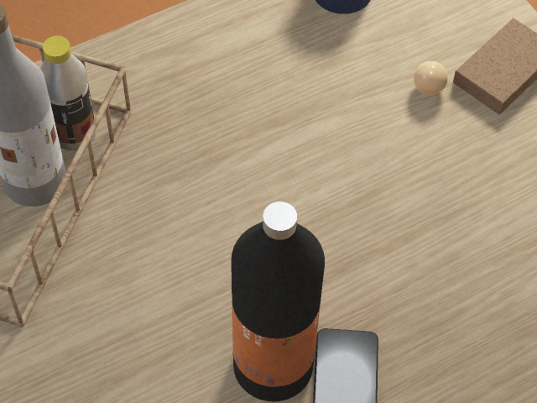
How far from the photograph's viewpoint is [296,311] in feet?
3.723

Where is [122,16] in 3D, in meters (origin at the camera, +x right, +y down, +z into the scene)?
(-0.307, -0.390, 2.547)

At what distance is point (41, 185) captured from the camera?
4.605ft

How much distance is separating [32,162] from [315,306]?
0.395 meters

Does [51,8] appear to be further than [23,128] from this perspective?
Yes

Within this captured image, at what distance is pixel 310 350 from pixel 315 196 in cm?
26.2

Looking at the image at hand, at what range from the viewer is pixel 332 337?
52.77 inches

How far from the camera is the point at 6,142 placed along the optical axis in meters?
1.324

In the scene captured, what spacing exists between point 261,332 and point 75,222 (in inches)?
13.57

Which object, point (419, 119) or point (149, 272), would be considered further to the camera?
point (419, 119)

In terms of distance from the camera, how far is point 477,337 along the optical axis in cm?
135.2

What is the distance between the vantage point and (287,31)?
5.200 feet

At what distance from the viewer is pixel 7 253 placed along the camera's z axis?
1.400 m

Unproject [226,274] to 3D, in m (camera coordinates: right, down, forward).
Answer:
(-0.048, 0.083, 1.390)

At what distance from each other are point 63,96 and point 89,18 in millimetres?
1194

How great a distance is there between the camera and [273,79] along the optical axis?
60.72 inches
